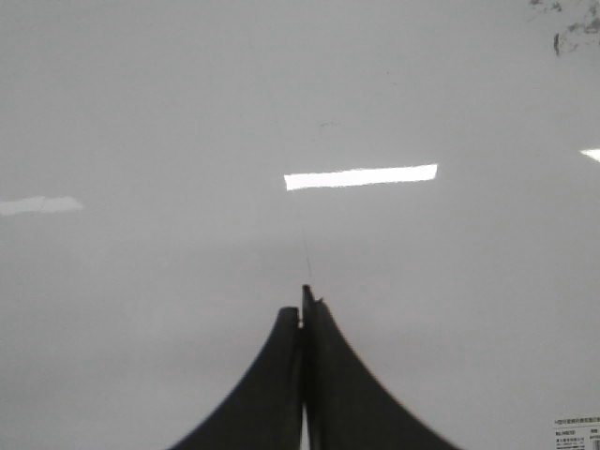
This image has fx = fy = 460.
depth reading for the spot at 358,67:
31.4 cm
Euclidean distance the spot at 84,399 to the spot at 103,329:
5.2 cm
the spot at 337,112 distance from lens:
31.5 cm
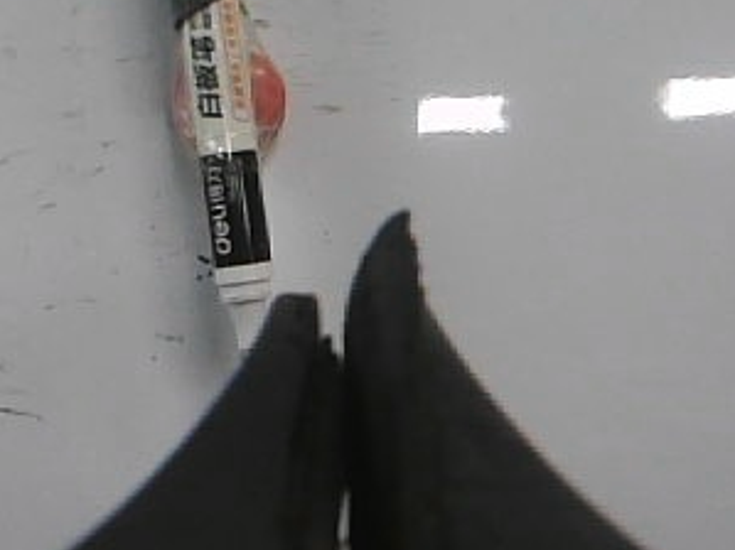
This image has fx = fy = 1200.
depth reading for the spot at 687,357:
33.1 cm
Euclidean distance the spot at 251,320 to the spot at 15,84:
9.1 cm
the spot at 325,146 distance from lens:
32.7 cm
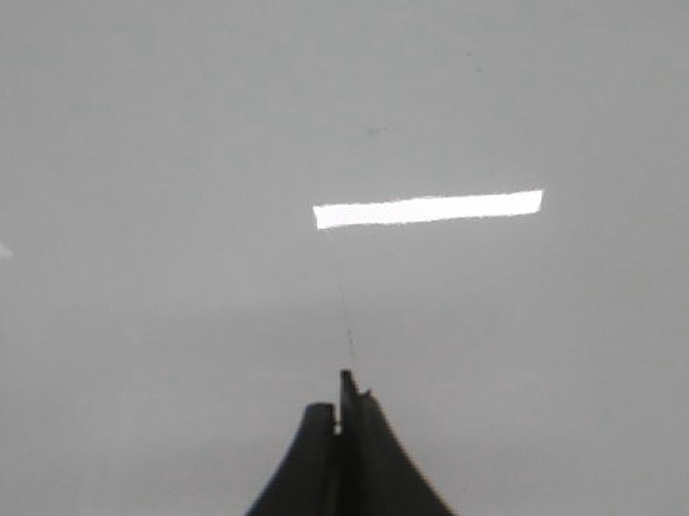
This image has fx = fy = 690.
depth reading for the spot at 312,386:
31.9 cm
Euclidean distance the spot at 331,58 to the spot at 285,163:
5.2 cm
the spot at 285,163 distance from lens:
31.9 cm
